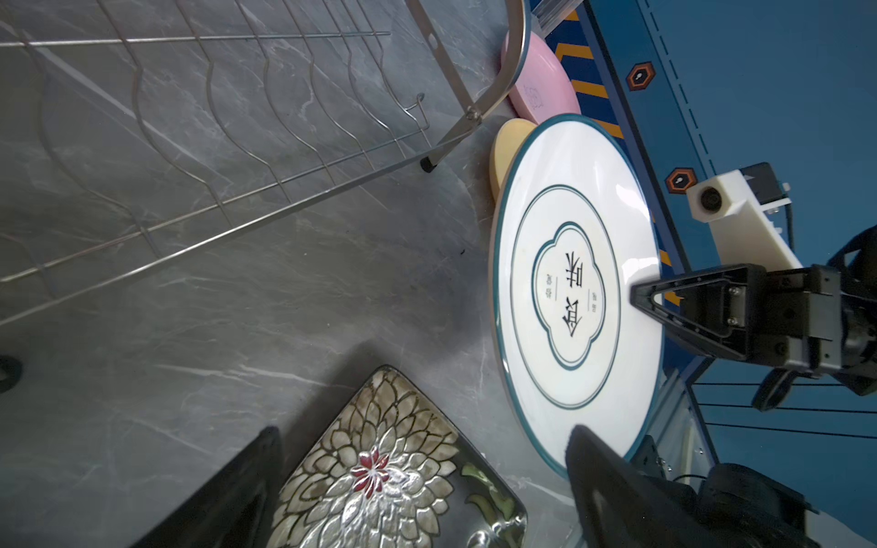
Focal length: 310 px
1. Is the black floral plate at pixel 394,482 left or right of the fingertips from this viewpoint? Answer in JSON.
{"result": "left"}
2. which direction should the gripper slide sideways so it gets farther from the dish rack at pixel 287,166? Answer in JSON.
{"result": "right"}
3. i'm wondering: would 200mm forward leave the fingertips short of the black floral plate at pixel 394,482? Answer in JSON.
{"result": false}
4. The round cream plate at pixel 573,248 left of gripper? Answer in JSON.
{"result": false}
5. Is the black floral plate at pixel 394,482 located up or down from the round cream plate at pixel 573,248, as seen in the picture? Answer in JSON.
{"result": "down"}
